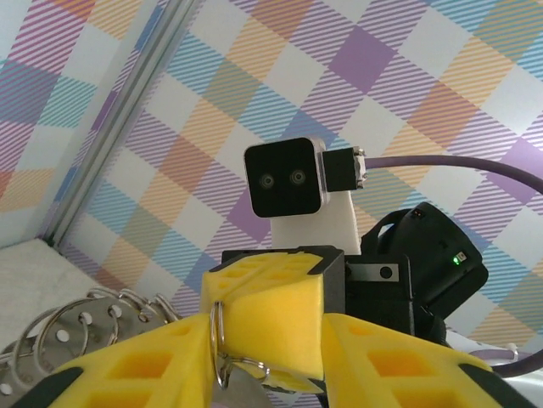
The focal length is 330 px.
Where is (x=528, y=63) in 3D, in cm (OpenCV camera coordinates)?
(44.2, -23.9, 55.8)

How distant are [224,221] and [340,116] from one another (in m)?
0.31

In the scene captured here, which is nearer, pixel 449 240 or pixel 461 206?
pixel 449 240

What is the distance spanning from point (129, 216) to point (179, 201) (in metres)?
0.12

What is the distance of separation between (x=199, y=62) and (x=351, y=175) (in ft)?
1.86

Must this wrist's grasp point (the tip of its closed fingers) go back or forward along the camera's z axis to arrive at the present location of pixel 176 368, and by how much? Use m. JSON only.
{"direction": "back", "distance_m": 0.029}

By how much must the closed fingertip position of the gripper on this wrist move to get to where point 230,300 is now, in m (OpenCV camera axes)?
(-0.012, -0.006, 0.009)

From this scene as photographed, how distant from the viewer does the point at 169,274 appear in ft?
2.39

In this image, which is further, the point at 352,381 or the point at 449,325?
the point at 449,325

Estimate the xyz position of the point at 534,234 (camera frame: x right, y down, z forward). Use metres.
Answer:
(0.490, 0.053, 0.602)

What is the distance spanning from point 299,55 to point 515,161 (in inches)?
17.05

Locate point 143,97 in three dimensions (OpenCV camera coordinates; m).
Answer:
(-0.247, -0.216, 0.666)

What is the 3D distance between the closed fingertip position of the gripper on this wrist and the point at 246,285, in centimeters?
2.4

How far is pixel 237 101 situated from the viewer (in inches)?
25.51

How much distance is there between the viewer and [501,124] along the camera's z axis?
1.904 ft

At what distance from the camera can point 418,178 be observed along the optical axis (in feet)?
2.03

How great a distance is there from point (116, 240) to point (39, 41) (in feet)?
1.39

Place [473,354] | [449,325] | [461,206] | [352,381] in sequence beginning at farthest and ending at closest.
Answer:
[449,325], [461,206], [473,354], [352,381]

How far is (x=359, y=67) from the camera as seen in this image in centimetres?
60.2

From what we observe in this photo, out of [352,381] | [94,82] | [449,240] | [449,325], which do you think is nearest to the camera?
[352,381]

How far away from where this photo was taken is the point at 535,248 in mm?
606

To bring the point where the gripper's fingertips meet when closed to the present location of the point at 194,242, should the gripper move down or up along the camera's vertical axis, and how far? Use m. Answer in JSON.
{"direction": "down", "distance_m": 0.044}

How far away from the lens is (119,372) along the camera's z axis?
65 mm

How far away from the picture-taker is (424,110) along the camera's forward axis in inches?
23.49

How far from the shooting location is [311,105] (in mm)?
627

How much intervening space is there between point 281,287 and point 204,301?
1.13 inches

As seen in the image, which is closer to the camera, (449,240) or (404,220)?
(449,240)
